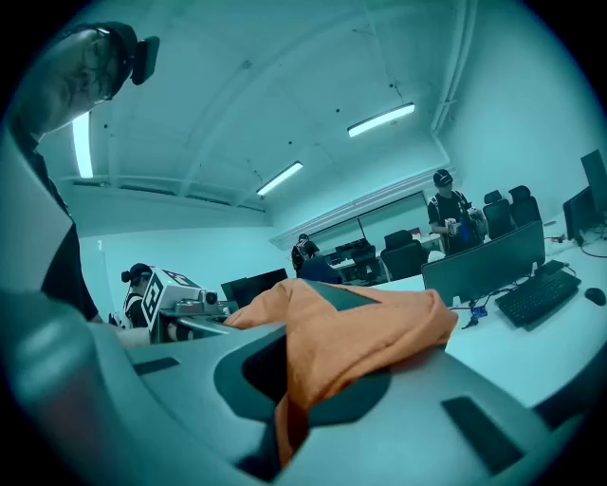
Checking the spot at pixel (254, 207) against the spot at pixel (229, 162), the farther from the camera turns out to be the spot at pixel (254, 207).
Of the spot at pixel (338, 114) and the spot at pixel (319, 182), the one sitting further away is the spot at pixel (319, 182).
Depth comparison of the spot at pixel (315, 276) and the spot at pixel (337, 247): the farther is the spot at pixel (337, 247).
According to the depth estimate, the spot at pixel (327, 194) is 3.51 m from the camera.
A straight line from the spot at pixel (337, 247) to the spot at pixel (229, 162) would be 3.32 m long.
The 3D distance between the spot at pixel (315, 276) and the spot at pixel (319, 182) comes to 2.84 m.
